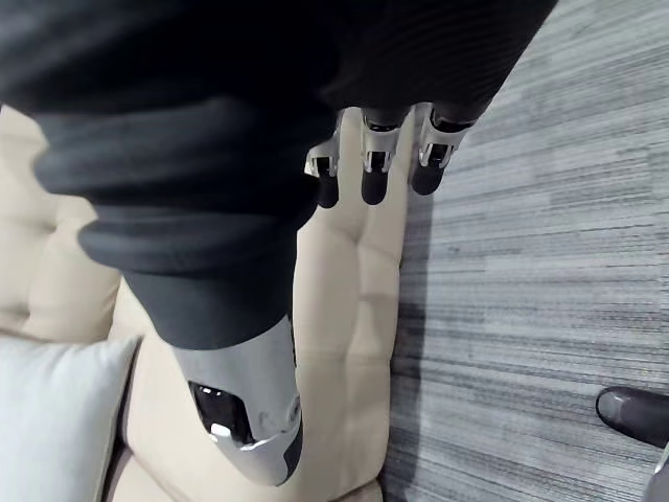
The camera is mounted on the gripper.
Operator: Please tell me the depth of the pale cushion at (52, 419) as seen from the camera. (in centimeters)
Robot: around 52.9 cm
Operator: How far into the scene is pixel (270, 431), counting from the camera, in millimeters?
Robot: around 83 mm
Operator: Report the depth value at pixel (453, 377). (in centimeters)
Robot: around 60.9 cm
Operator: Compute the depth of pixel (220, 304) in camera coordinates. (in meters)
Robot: around 0.064 m
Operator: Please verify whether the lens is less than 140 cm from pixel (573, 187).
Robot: yes
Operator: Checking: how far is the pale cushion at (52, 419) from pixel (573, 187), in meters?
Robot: around 1.001 m
